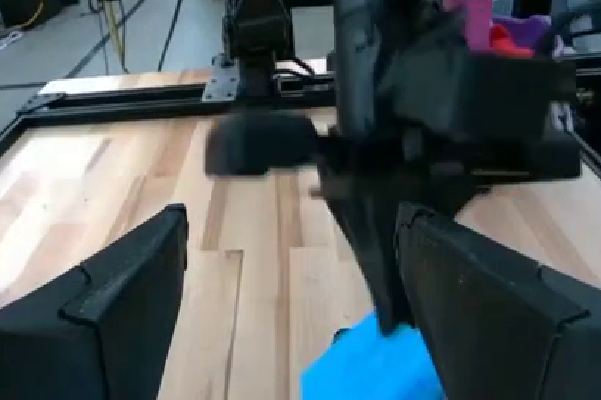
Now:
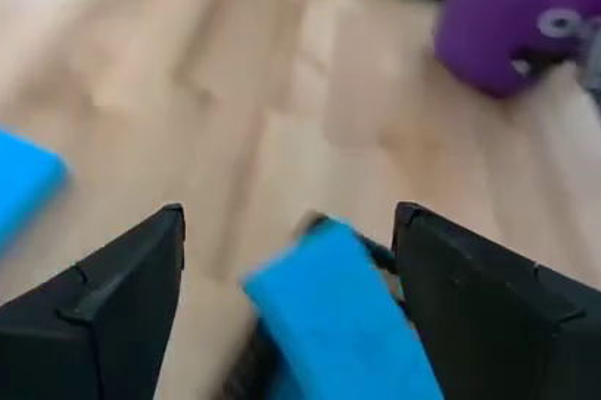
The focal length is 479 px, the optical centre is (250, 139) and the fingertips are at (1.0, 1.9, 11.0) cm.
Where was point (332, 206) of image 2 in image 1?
[359, 309]
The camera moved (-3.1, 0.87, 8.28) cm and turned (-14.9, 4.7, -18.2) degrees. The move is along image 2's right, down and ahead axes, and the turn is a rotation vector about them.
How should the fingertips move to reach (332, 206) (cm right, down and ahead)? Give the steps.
Match in image 1: (359, 309)
Lens distortion: small
With the camera's turn undone = (359, 309) rotated by (14.9, -4.7, 18.2) degrees = (278, 196)
Parallax in x = 278 - 332 = -54 px
Pixels from centre = 278 - 250 = 28 px
Depth = (focal length × move right - pixels from centre × move ahead) / parallax = (479 × (-3.1) - 28 × 8.28) / (-54) = (-1484.9 - 231.84) / (-54) = -1716.74 / (-54) = 31.8 cm
Right of the camera = (x - centre x) × depth / focal length = (332 - 250) × 31.8 / 479 = 5.4 cm
Down from the camera = (y - centre y) × depth / focal length = (206 - 139) × 31.8 / 479 = 4.4 cm
From the fingertips = (right, down, depth) - fingertips = (5.4, 4.4, 31.8) - (1.0, 1.9, 11.0) = (4.4, 2.5, 20.8) cm
Between the fingers? no
